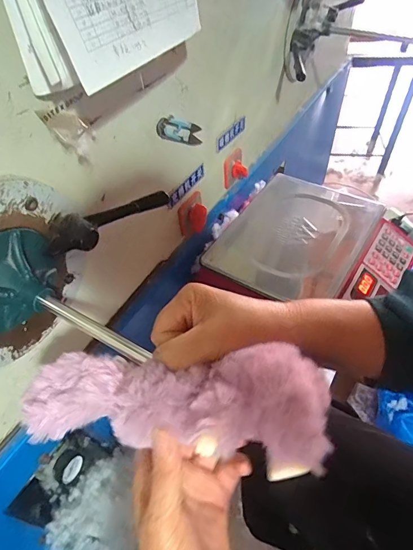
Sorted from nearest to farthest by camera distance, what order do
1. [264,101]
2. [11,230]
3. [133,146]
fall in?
[11,230] → [133,146] → [264,101]

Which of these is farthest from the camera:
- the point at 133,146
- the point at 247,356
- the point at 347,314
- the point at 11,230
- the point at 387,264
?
the point at 387,264

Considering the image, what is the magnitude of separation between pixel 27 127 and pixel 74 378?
22.1cm

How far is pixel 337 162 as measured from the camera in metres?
1.67

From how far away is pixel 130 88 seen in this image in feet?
1.39

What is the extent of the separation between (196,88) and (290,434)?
47.7 centimetres

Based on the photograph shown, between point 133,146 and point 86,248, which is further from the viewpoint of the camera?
point 133,146

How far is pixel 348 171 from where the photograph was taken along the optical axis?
1.67m

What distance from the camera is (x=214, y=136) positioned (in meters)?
0.64

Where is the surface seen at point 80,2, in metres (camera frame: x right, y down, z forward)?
(-0.093, -0.202, 0.280)

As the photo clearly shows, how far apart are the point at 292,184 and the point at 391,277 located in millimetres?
258

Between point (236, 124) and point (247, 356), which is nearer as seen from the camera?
point (247, 356)

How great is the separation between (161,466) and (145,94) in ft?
1.32

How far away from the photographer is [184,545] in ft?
0.77

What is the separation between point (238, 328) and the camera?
10.64 inches

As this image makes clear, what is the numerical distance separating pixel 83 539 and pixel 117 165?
56.2 centimetres

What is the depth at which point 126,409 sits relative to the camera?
0.26 meters

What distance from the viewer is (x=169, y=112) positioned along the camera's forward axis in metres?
0.50

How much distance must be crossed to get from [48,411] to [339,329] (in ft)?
0.75

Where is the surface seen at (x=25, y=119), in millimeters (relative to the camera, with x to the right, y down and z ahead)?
(-157, -134, 327)

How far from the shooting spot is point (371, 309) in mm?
300

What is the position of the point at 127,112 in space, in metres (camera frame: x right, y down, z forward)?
(-0.092, -0.189, 0.439)

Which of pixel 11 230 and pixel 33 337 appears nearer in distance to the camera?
pixel 11 230
